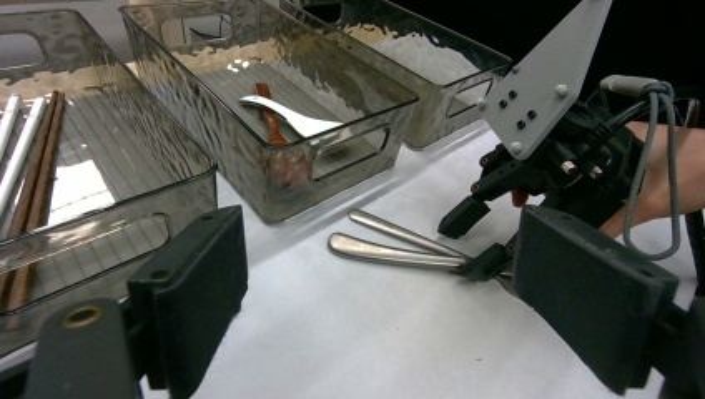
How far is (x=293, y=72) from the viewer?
434 mm

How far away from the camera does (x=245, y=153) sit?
25.5 cm

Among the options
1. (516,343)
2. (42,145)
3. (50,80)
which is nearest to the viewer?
(516,343)

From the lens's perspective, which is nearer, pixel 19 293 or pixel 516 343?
pixel 19 293

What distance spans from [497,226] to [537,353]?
115 mm

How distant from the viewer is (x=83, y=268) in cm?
22.7

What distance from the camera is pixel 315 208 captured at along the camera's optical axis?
11.90 inches

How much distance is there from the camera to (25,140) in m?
0.286

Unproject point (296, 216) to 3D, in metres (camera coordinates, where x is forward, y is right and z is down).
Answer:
(0.292, -0.045, 0.014)

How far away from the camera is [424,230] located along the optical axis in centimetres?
30.8

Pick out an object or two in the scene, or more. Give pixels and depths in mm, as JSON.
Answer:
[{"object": "fork handles", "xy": [384, 251], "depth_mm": 276}]

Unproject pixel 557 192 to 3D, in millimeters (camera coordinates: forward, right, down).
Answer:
(221, 127, -5)

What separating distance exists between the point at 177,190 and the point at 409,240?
0.176 meters

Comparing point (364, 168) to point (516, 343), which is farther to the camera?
point (364, 168)

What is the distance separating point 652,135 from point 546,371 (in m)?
0.158

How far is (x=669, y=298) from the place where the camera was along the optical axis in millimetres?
62

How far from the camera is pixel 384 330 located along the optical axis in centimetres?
23.6

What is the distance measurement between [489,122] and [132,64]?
0.391 metres
